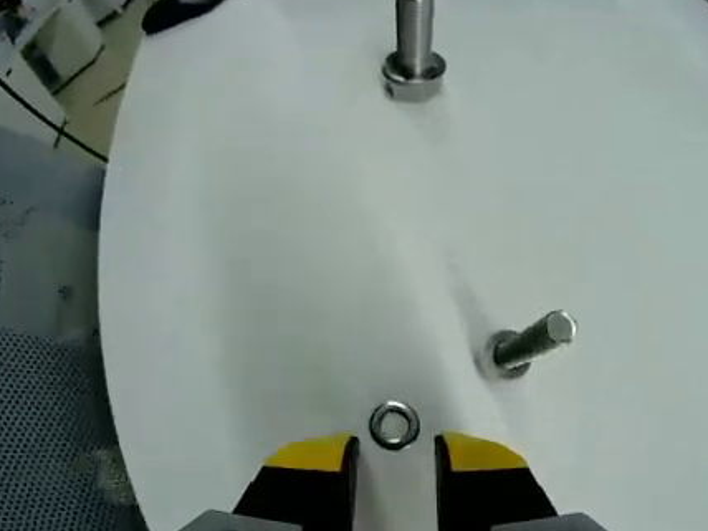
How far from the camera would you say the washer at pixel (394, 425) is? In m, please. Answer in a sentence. The washer at pixel (394, 425) is at a depth of 0.127 metres.
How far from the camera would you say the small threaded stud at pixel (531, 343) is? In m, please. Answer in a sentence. The small threaded stud at pixel (531, 343) is at a depth of 0.089 metres.
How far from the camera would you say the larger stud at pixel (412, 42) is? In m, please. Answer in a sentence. The larger stud at pixel (412, 42) is at a depth of 0.152 metres.
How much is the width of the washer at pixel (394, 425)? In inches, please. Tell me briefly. The washer at pixel (394, 425) is approximately 0.8 inches in width.
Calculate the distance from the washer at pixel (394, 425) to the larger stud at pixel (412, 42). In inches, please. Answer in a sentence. The vector from the washer at pixel (394, 425) to the larger stud at pixel (412, 42) has a length of 7.2 inches.
